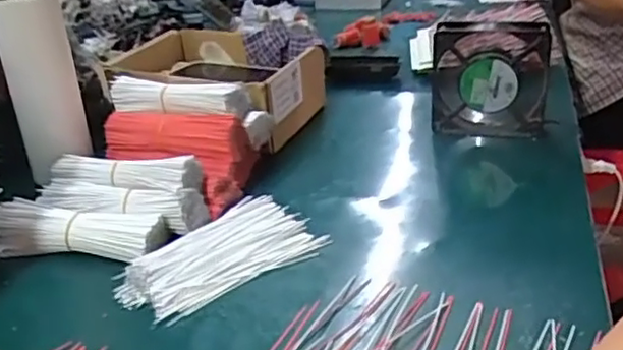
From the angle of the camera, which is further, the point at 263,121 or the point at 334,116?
the point at 334,116

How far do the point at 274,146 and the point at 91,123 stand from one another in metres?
0.206

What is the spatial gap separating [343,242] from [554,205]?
0.194 m

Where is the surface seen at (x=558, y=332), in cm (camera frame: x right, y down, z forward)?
(16.2, 10.3, 42.7)

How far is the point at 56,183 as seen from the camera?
60.6 cm

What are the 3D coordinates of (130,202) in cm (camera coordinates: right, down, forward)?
(-15.9, 2.5, 57.3)

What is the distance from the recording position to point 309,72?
779mm

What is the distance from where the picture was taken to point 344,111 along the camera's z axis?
817mm

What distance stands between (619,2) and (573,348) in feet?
2.547

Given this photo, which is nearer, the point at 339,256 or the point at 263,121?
the point at 339,256

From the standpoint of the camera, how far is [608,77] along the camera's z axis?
3.868ft

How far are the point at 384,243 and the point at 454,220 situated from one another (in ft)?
0.277

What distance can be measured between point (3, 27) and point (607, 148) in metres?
1.025

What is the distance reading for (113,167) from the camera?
0.599 m

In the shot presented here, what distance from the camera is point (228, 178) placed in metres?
0.613

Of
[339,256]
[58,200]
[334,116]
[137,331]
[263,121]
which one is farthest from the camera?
[334,116]

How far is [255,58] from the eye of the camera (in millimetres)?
829

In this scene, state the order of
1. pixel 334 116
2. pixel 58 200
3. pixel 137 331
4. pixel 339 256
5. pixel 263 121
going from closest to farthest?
pixel 137 331 < pixel 339 256 < pixel 58 200 < pixel 263 121 < pixel 334 116

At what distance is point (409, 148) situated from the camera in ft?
2.342

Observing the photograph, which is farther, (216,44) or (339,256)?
(216,44)

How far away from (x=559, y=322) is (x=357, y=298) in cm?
13.8

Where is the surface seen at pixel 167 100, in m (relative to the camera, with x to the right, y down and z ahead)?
(-0.147, -0.076, 0.663)

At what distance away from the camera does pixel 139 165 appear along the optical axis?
0.587 m
